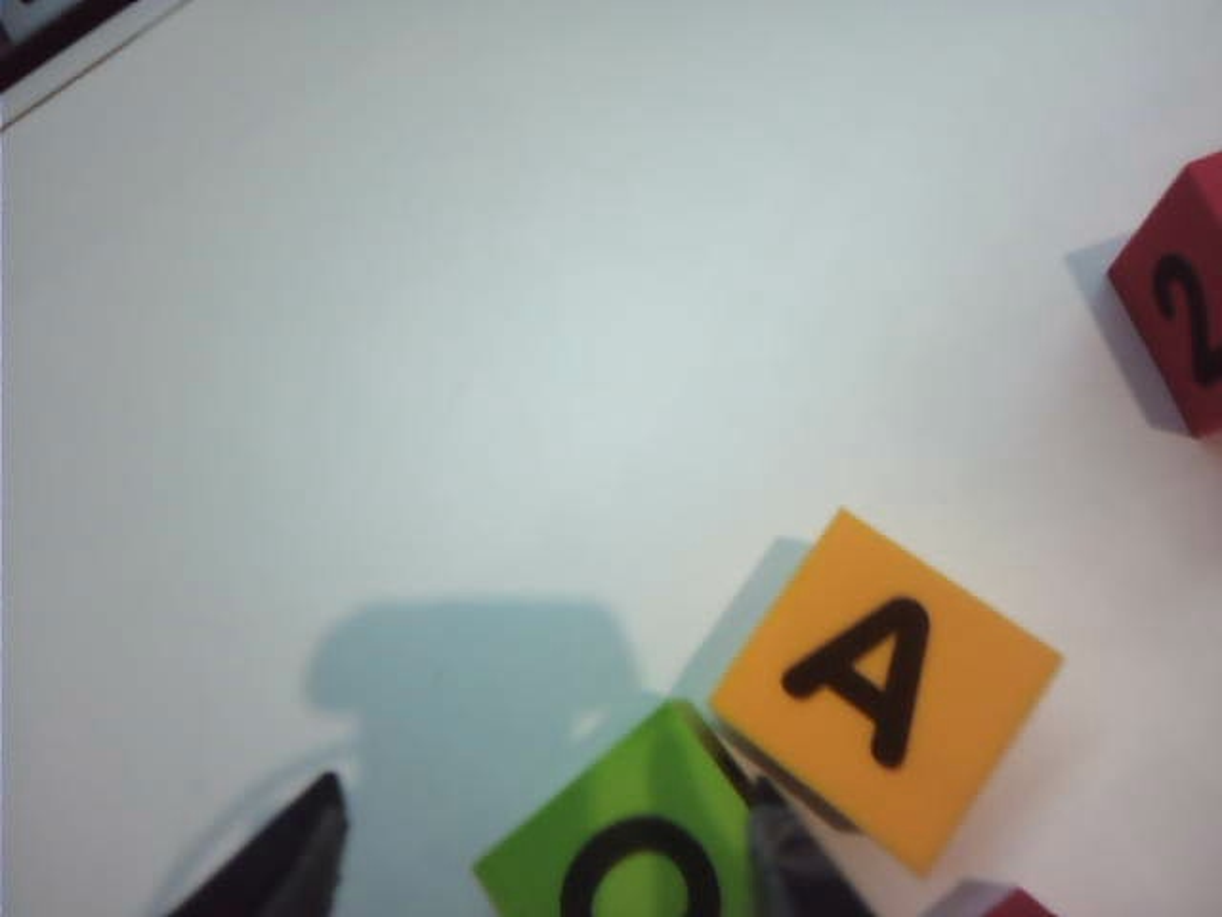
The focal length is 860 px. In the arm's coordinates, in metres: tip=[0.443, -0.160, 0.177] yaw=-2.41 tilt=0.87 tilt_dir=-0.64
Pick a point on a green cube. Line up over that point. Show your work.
Green cube: at (631, 849)
Going straight down, the gripper lands at: (674, 792)
Offset right in the picture ~ -0.008 m
Offset up in the picture ~ -0.010 m
Picture right, in the arm's axes = (cos(yaw), sin(yaw)) = (cos(-2.41), sin(-2.41)) = (-0.744, -0.668)
Picture up, in the arm's axes = (-sin(yaw), cos(yaw)) = (0.668, -0.744)
Move = offset right * picture right + offset up * picture up = -0.008 * (-0.744, -0.668) + (-0.010) * (0.668, -0.744) = (-0.001, 0.013) m
New position = tip + move = (0.443, -0.160) + (-0.001, 0.013) = (0.442, -0.147) m
Distance to move = sqrt((-0.001)**2 + 0.013**2) = 0.013 m
Lined up to begin with (within 0.02 m)? 0.013 < 0.02, so yes
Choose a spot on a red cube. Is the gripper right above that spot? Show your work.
Red cube: at (1182, 295)
Going straight down, the gripper lands at: (674, 792)
Offset right in the picture ~ 0.116 m
Offset up in the picture ~ 0.112 m
Picture right, in the arm's axes = (cos(yaw), sin(yaw)) = (cos(-2.41), sin(-2.41)) = (-0.744, -0.668)
Picture up, in the arm's axes = (-sin(yaw), cos(yaw)) = (0.668, -0.744)
Move = offset right * picture right + offset up * picture up = 0.116 * (-0.744, -0.668) + 0.112 * (0.668, -0.744) = (-0.011, -0.161) m
New position = tip + move = (0.443, -0.160) + (-0.011, -0.161) = (0.432, -0.321) m
Distance to move = sqrt((-0.011)**2 + (-0.161)**2) = 0.161 m
Lined up (within 0.02 m)? 0.161 >= 0.02, so no
